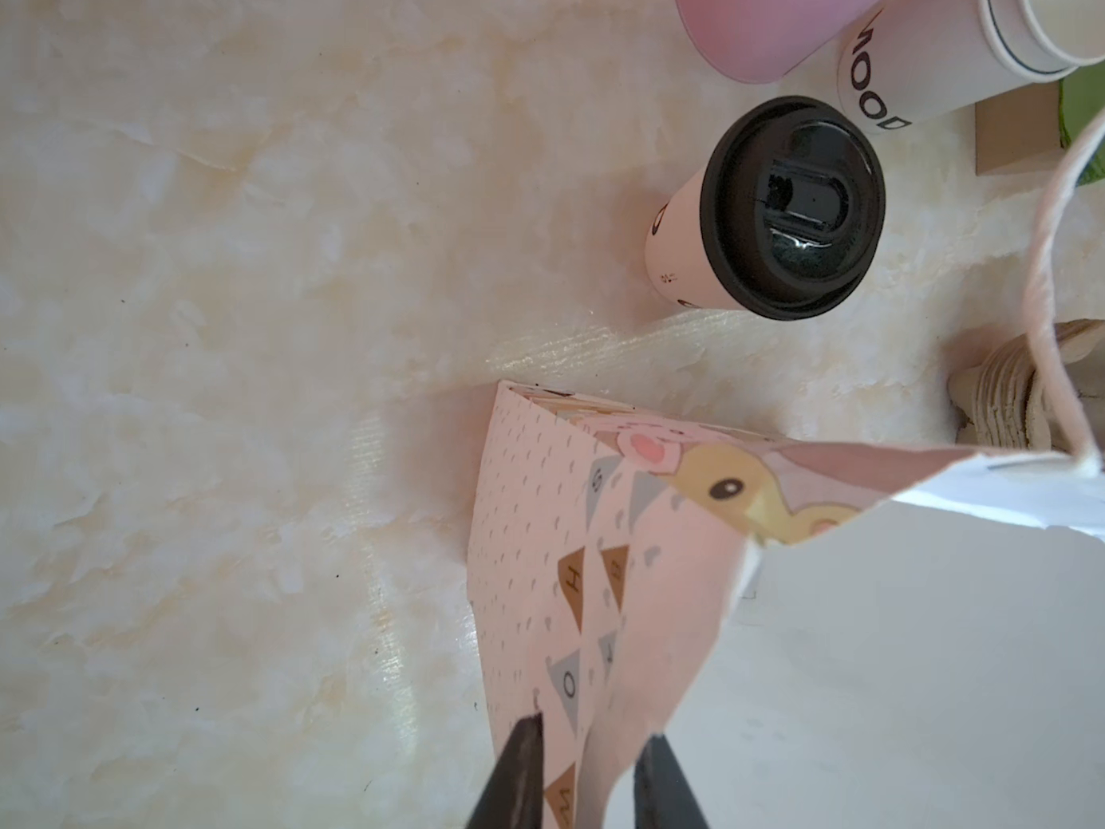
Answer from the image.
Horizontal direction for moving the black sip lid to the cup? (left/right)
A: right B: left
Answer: A
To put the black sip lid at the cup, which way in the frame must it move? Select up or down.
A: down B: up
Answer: B
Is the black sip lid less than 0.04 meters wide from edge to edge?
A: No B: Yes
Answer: A
